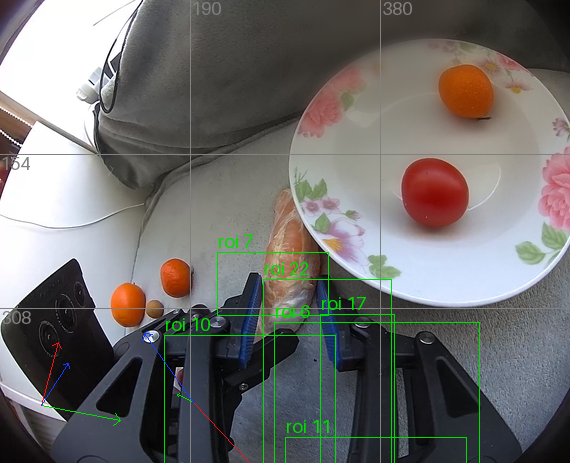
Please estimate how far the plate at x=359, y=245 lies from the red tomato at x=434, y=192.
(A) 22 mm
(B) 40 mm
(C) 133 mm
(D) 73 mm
(B)
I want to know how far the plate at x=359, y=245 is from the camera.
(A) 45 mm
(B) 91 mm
(B)
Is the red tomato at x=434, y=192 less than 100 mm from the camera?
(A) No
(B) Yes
(B)
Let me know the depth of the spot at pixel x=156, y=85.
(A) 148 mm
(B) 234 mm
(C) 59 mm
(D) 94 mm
(A)
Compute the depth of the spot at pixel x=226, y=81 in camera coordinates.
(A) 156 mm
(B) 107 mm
(A)
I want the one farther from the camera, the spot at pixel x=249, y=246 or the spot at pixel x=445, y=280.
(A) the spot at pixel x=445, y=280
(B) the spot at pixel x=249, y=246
(B)
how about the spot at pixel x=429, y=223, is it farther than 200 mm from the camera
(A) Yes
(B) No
(B)
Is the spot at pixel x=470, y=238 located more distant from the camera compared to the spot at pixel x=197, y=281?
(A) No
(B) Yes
(A)
